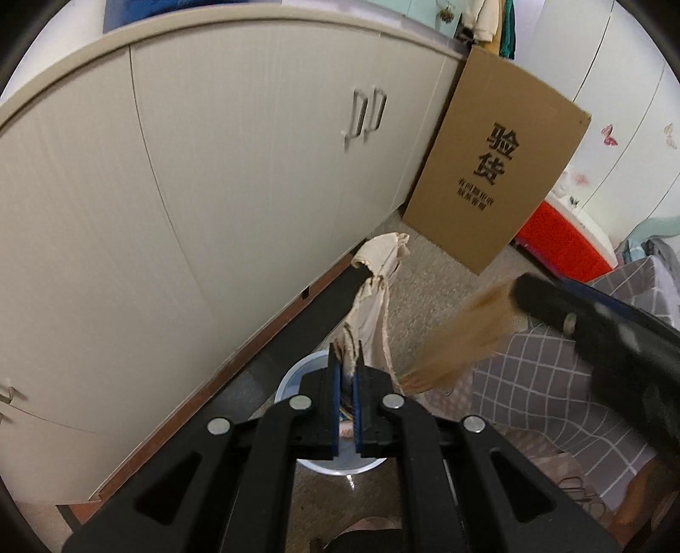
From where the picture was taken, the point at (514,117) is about 55.9 cm away.
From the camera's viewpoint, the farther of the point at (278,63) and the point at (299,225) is the point at (299,225).
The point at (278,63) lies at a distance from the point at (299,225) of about 33.5 cm.
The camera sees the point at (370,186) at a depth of 68.5 cm.
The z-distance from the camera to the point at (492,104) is 57.7 cm.
